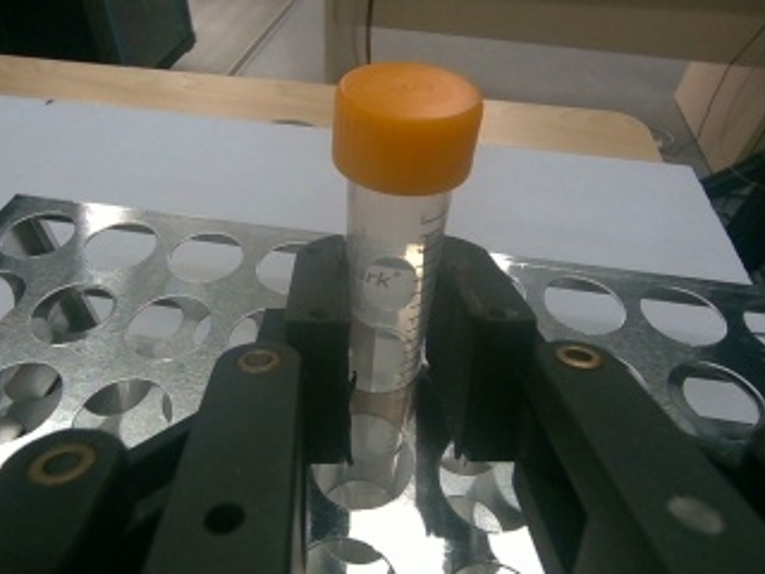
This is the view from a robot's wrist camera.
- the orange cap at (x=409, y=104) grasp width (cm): 1.8
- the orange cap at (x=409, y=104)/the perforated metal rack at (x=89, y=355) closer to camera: orange cap
